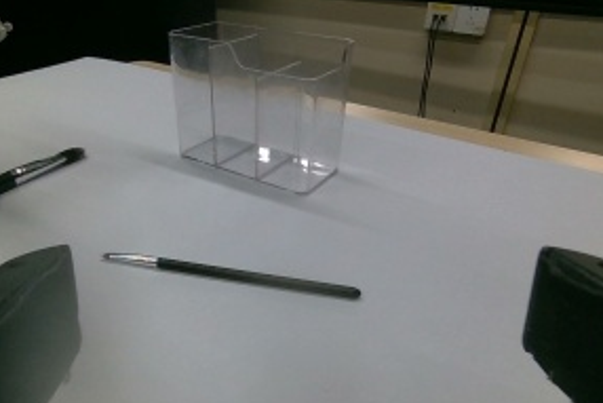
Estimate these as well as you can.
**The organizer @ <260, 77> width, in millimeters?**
130 millimeters

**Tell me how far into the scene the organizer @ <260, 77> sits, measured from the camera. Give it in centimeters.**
30.7 centimeters

